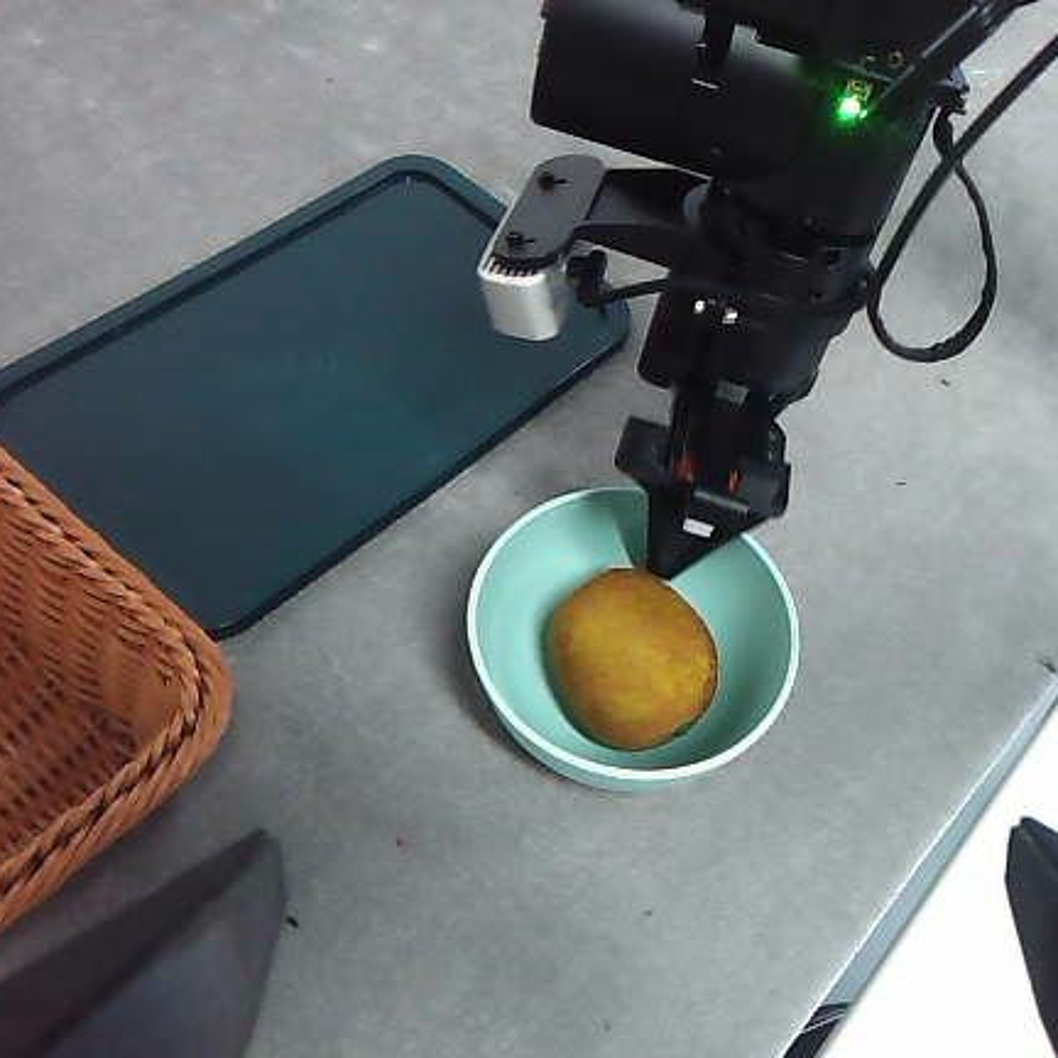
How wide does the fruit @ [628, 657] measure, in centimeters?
6.1
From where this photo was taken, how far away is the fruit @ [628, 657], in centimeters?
40.7
